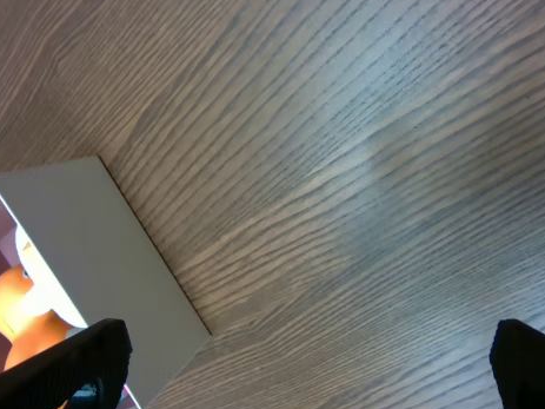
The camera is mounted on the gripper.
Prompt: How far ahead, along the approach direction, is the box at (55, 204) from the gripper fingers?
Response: around 175 millimetres

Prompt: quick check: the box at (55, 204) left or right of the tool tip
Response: left

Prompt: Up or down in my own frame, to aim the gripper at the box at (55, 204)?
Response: down

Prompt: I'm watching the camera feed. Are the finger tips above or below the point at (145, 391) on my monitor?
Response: above

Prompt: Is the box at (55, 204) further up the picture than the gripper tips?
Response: yes

